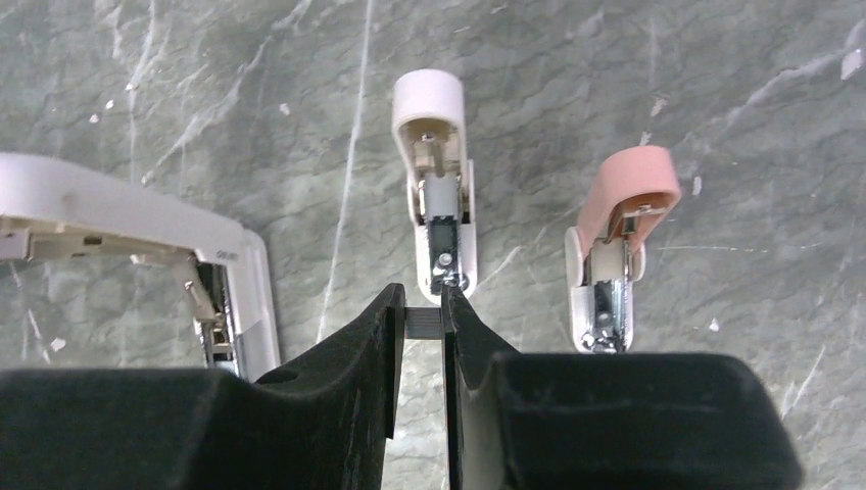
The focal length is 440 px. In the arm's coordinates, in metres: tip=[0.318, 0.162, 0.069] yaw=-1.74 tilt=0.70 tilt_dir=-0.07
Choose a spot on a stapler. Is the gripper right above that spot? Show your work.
Stapler: pixel (77, 213)
Spot straight below the gripper: (437, 267)
Error right in the picture: about -0.082 m
Error up in the picture: about 0.033 m
Picture right, in the arm's axes = (cos(yaw), sin(yaw)) = (cos(-1.74), sin(-1.74)) = (-0.168, -0.986)
Picture up, in the arm's axes = (-sin(yaw), cos(yaw)) = (0.986, -0.168)
Move = error right * picture right + error up * picture up = -0.082 * (-0.168, -0.986) + 0.033 * (0.986, -0.168) = (0.046, 0.075) m
Goal = tip + move = (0.318, 0.162) + (0.046, 0.075) = (0.364, 0.237) m
Length of the move = sqrt(0.046^2 + 0.075^2) = 0.088 m
Lined up (within 0.02 m)? 0.088 >= 0.02, so no
